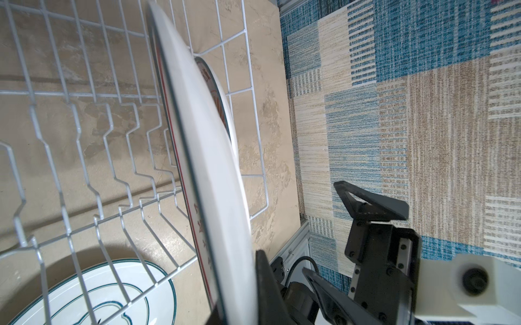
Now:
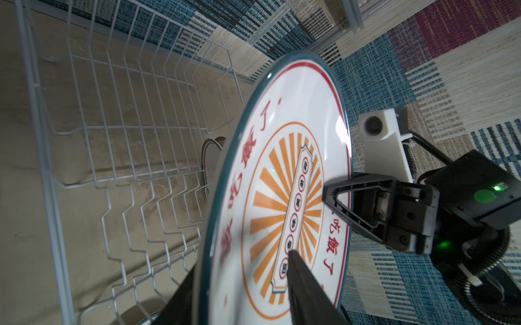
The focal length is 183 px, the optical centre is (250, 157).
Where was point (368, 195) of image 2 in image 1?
moved
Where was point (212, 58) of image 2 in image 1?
out of view
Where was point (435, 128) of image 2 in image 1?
[497, 100]
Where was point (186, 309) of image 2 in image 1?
on the gripper
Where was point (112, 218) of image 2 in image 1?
[37, 149]
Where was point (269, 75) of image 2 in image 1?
moved
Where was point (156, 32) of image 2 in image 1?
out of view
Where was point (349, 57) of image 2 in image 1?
out of view
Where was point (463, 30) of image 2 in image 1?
out of view
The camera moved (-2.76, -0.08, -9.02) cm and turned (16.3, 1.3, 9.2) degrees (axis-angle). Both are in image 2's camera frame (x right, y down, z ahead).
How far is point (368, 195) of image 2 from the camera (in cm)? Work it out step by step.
In image 1: it moved, so can't triangulate
Depth ≈ 19.9 cm
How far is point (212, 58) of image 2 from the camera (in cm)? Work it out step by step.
In image 1: out of view, so can't triangulate
Depth ≈ 57.3 cm
